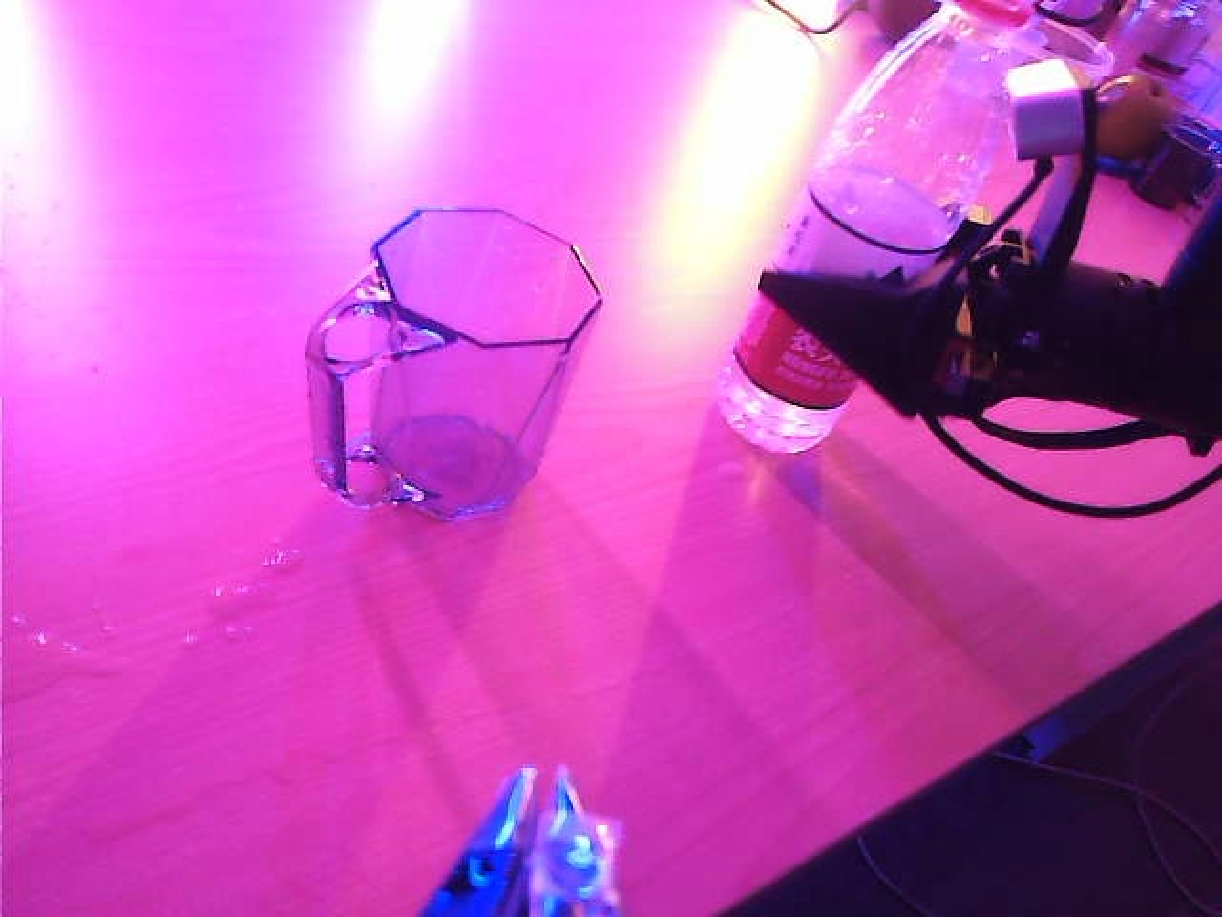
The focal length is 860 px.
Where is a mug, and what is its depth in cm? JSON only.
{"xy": [443, 358], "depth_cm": 28.5}
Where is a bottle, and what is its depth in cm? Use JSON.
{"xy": [905, 153], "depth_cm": 35.0}
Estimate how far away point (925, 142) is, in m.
0.347
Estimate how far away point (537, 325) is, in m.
0.345
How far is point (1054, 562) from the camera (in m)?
0.448
